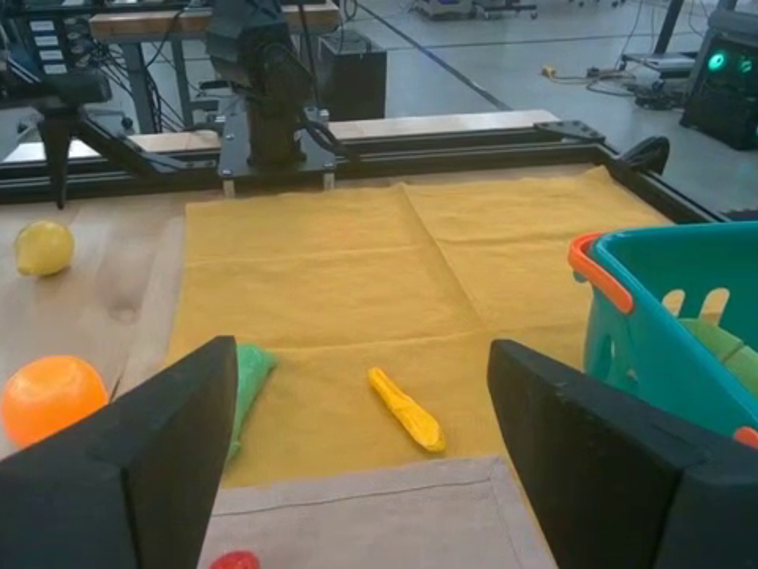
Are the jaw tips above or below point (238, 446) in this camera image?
above
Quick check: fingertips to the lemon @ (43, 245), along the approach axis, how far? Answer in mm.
294 millimetres
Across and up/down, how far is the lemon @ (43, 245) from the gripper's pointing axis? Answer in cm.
left: 23.1 centimetres, down: 6.1 centimetres
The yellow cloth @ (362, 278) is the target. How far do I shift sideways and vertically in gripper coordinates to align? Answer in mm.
right: 22 millimetres, down: 87 millimetres
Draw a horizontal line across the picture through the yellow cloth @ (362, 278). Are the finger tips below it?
yes
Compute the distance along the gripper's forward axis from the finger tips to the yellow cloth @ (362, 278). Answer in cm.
28.8 centimetres
